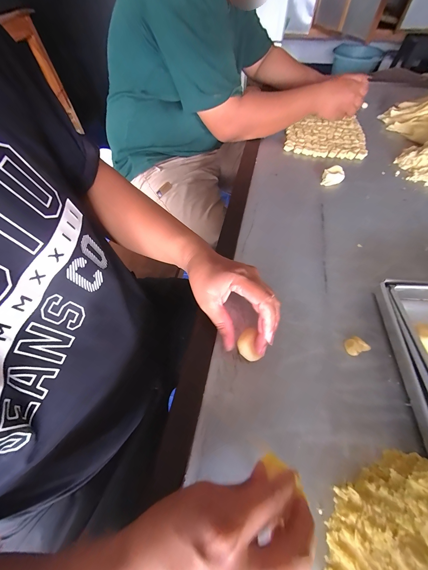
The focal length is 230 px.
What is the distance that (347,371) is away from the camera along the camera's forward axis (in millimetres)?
301

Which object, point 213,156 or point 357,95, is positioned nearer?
point 357,95

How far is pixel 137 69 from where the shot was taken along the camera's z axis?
0.57 metres

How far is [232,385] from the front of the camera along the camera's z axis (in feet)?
0.96

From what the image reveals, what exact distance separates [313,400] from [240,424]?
0.09m

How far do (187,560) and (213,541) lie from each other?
0.02 meters

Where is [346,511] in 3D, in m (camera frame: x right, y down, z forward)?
(0.130, 0.221, 0.226)

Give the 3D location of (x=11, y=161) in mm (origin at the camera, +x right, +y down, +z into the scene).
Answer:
(-155, -95, 177)

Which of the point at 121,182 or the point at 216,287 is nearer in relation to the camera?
the point at 216,287

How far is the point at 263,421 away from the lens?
27.0cm

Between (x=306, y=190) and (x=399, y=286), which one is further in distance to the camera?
(x=306, y=190)

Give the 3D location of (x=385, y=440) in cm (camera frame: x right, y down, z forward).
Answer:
(19.5, 17.7, 26.4)

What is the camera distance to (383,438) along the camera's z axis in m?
0.27

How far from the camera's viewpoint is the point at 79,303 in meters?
0.24

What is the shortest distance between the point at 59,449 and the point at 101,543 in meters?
0.10

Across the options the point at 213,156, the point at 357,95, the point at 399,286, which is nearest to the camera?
the point at 399,286

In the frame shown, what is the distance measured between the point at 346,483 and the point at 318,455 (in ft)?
0.11

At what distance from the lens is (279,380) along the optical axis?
0.949 feet

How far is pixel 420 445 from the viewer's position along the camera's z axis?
0.852ft

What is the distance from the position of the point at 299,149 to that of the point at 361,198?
0.20 m

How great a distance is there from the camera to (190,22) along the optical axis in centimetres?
45.0

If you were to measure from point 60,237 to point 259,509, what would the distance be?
10.77 inches

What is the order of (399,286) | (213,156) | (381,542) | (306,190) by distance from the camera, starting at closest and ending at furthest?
(381,542)
(399,286)
(306,190)
(213,156)
